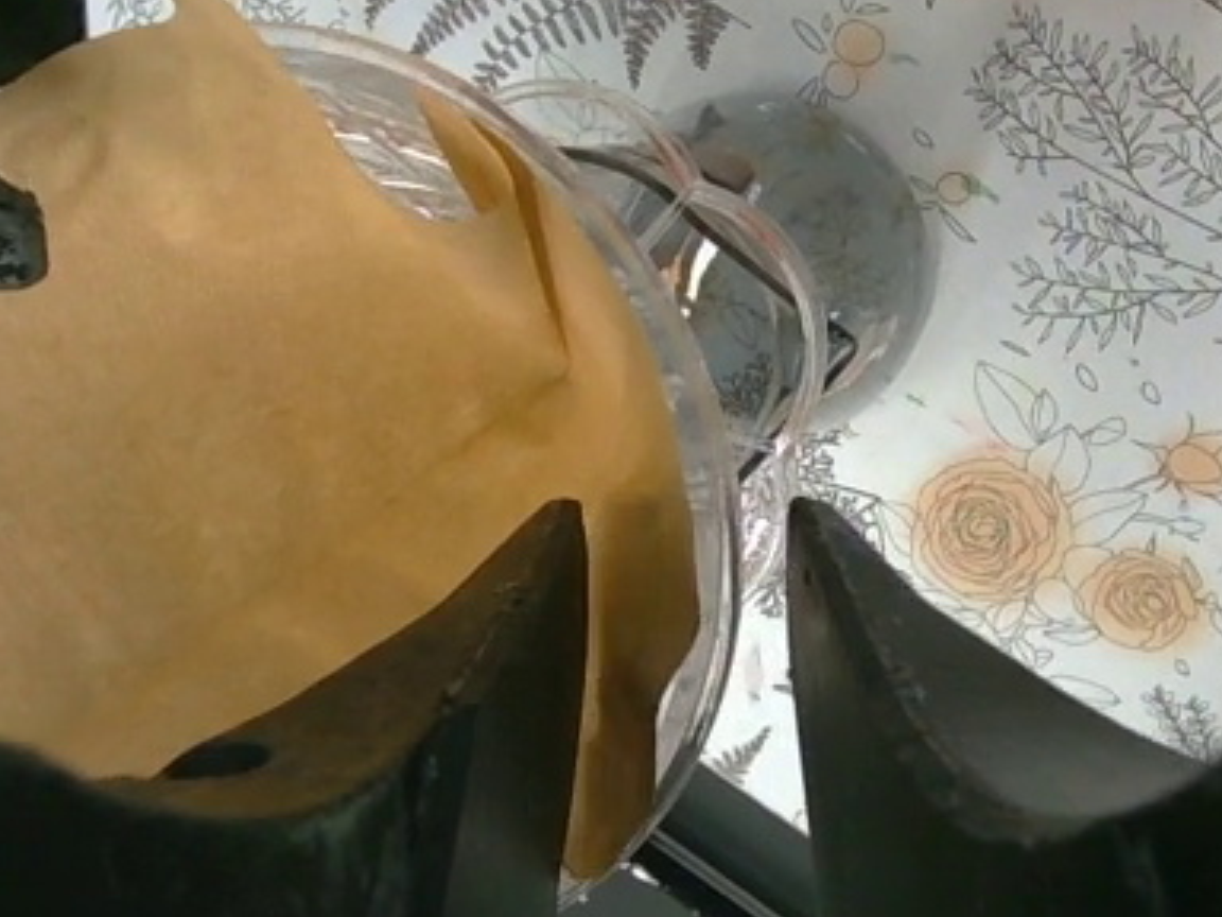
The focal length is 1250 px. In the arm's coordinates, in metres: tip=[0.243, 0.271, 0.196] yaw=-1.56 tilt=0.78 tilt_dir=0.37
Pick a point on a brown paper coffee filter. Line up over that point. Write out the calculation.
Brown paper coffee filter: pixel (176, 472)
Going straight down, the gripper lands at: (920, 345)
Error right in the picture ≈ -0.060 m
Error up in the picture ≈ 0.007 m (measured parallel to the ground, though from here the point appears below the landing spot)
Picture right, in the arm's axes = (cos(yaw), sin(yaw)) = (cos(-1.56), sin(-1.56)) = (0.011, -1.000)
Picture up, in the arm's axes = (-sin(yaw), cos(yaw)) = (1.000, 0.011)
Move = error right × picture right + error up × picture up = -0.060 × (0.011, -1.000) + 0.007 × (1.000, 0.011) = (0.006, 0.060) m
Goal = tip + move = (0.243, 0.271) + (0.006, 0.060) = (0.249, 0.331) m
Distance to move = √(0.006² + 0.060²) = 0.060 m
Lined up already (within 0.02 m)? 0.060 ≥ 0.02, so no
